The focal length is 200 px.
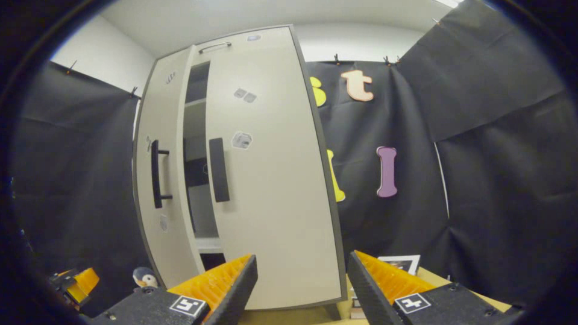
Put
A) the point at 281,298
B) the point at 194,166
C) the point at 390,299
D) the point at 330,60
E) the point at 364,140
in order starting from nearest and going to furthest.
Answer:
1. the point at 390,299
2. the point at 281,298
3. the point at 194,166
4. the point at 364,140
5. the point at 330,60

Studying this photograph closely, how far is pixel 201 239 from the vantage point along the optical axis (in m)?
0.567

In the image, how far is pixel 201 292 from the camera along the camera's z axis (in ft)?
0.252

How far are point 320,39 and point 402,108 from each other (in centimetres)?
87.4

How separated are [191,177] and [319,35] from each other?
4.889ft

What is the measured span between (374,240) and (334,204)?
2.329 ft

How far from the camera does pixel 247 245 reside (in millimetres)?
383

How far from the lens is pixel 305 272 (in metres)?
0.374

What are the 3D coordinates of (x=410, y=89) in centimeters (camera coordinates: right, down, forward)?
(73.5, -53.5, 94.0)

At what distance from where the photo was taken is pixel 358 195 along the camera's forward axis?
918 mm

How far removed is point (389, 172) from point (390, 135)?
22.8 cm

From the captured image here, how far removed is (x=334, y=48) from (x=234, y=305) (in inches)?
60.75

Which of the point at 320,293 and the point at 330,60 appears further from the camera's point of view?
the point at 330,60

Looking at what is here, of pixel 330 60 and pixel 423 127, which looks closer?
pixel 423 127

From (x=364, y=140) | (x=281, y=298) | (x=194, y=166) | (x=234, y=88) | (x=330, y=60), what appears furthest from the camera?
(x=330, y=60)

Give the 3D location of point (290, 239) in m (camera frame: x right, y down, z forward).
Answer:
(0.003, 0.187, 0.387)

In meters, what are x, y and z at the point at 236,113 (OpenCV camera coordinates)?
(-0.128, -0.139, 0.447)

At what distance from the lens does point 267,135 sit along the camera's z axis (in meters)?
0.432

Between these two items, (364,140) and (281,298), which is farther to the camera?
(364,140)

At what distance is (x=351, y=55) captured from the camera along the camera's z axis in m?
1.121

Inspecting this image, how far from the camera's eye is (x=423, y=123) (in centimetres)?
88.8

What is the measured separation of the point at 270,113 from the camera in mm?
445

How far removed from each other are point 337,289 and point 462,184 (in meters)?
0.866
